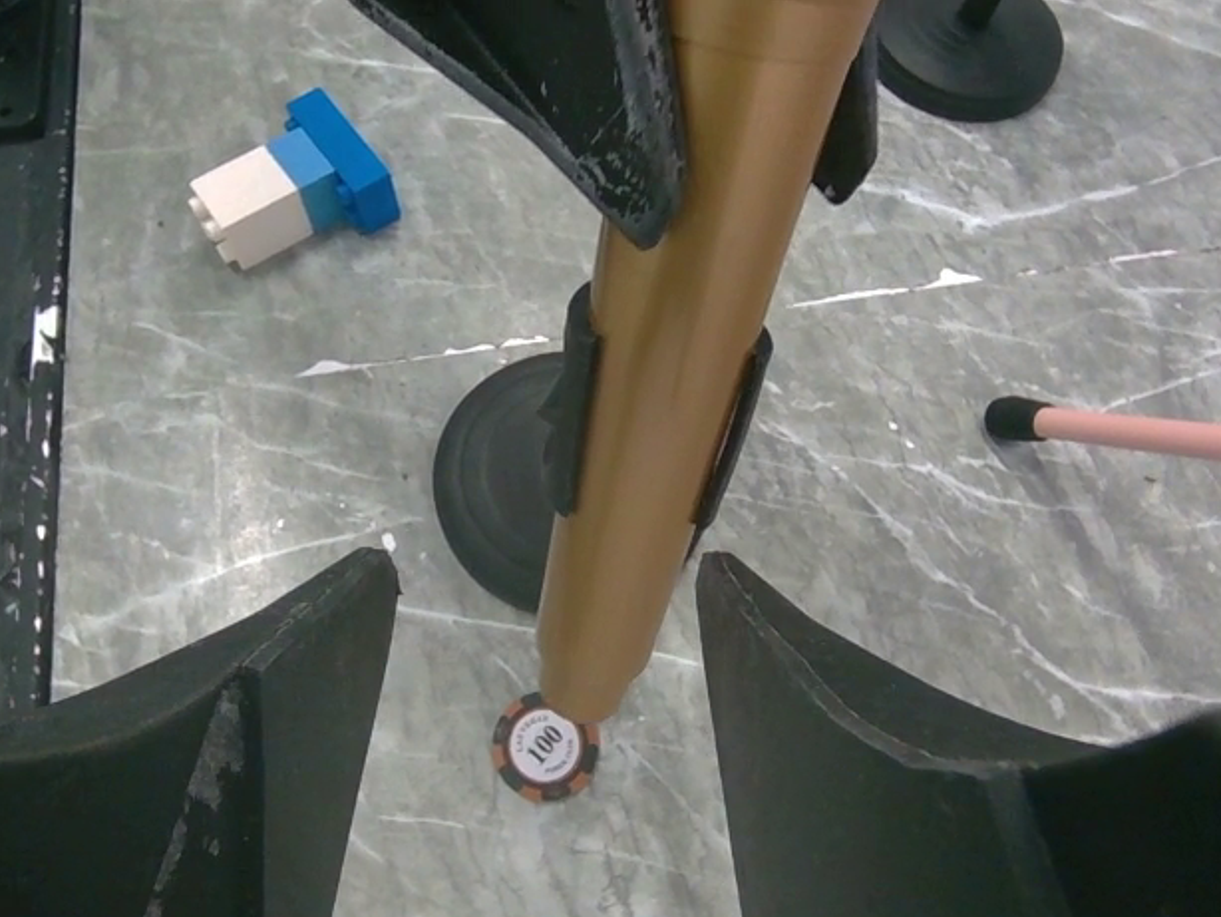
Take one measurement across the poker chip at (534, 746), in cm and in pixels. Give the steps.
Actual size ≈ 4.0 cm
Edge pixels: (495, 725), (589, 777)
Apparent size = √((589 − 495)² + (777 − 725)²) = 107 px
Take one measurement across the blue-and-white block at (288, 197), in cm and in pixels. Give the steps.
Actual size ≈ 8.2 cm
Edge pixels: (216, 245), (367, 145)
Apparent size = √((367 − 216)² + (245 − 145)²) = 181 px
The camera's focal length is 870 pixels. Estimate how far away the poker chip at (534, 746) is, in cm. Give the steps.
Distance = focal length × actual size / apparent size = 870 × 4.0 / 107 = 32.5 cm
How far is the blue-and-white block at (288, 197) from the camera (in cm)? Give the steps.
Distance = focal length × actual size / apparent size = 870 × 8.2 / 181 = 39.4 cm
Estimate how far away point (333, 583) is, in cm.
12.5
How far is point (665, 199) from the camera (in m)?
0.13
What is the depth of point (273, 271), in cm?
40.5
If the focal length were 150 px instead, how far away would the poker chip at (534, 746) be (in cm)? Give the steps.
Distance = focal length × actual size / apparent size = 150 × 4.0 / 107 = 5.6 cm
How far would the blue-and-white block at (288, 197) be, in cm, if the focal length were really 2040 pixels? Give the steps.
Distance = focal length × actual size / apparent size = 2040 × 8.2 / 181 = 92.4 cm
